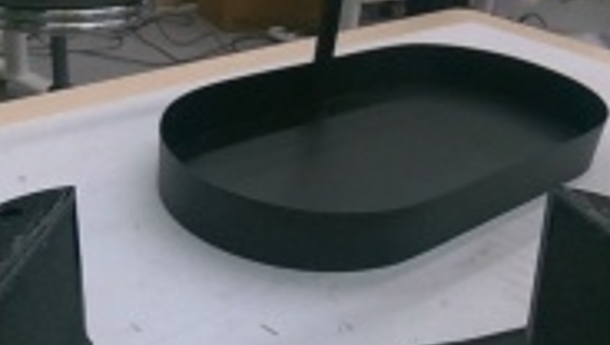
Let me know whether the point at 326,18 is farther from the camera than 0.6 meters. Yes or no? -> No.
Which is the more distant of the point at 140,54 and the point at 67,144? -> point at 140,54
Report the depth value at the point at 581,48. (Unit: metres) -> 0.682
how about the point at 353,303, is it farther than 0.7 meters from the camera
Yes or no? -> No.
